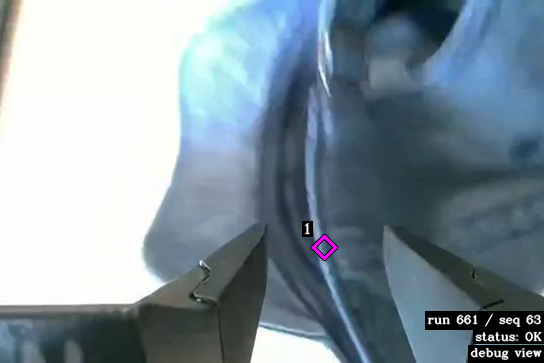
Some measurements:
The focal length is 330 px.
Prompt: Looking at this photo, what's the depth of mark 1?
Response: 17.7cm

